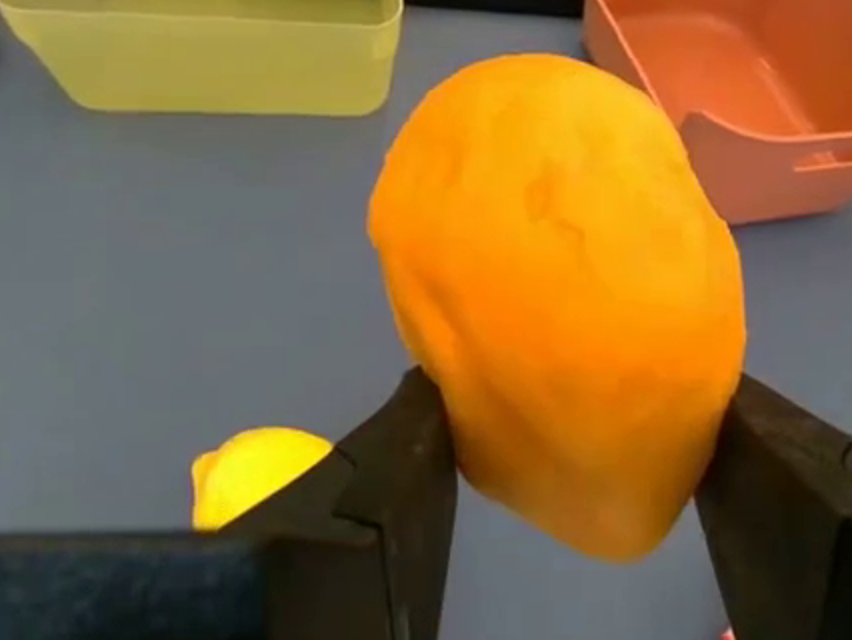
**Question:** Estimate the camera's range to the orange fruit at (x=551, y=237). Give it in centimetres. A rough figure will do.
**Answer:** 8 cm

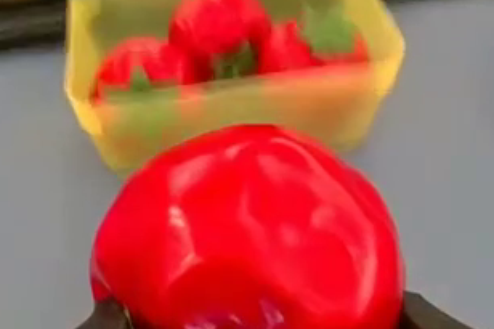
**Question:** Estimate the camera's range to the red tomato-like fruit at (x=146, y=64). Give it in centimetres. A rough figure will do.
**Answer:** 31 cm

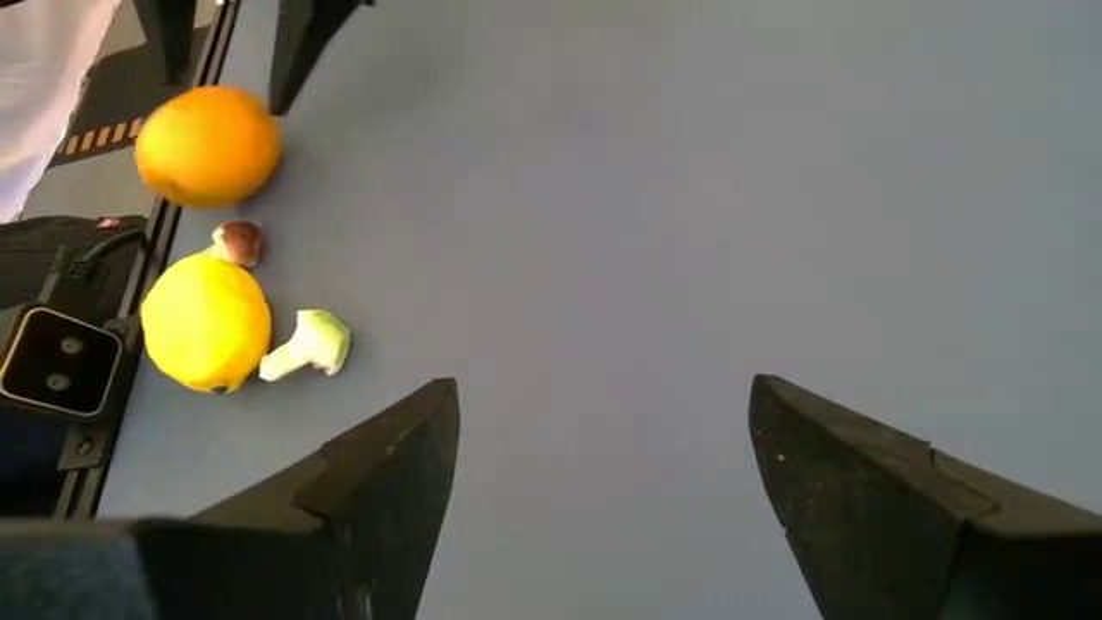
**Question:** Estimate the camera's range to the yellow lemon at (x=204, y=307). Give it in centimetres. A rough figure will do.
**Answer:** 24 cm

